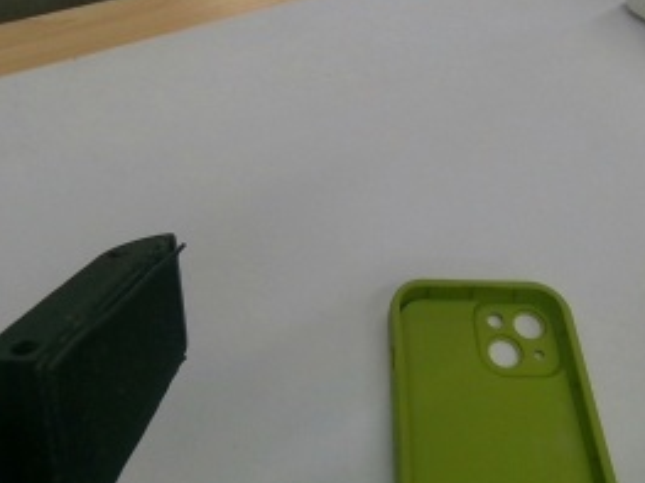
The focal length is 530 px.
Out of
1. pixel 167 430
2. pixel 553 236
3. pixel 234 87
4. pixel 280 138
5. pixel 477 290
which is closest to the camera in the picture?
pixel 167 430

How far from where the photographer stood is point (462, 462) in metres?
0.191

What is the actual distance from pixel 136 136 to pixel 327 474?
20.0cm

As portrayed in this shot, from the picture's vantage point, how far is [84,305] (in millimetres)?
73

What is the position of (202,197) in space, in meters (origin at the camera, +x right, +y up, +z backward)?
(-0.059, 0.022, -0.267)

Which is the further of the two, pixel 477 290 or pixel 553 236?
pixel 553 236

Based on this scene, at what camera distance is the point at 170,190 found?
0.883 feet

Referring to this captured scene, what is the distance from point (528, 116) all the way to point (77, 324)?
0.296 m

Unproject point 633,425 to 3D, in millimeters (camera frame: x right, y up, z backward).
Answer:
(120, -71, -198)

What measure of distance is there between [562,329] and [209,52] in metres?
0.262

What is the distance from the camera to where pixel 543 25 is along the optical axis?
1.204ft

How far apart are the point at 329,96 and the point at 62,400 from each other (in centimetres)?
27.3

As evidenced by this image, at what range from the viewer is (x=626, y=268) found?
0.794 feet

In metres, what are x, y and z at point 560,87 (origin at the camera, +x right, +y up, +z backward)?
(0.151, 0.098, -0.325)

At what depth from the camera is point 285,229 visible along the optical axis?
255 mm

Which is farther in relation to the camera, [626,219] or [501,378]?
[626,219]

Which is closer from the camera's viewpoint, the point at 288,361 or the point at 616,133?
the point at 288,361

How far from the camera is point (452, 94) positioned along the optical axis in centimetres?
31.9

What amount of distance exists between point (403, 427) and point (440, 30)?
0.276 metres

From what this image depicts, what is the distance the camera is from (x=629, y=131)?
30.0 centimetres

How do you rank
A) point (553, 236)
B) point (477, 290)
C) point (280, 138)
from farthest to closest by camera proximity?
point (280, 138) > point (553, 236) > point (477, 290)

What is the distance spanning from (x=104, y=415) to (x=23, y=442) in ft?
0.034

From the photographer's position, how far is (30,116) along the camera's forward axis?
301 millimetres
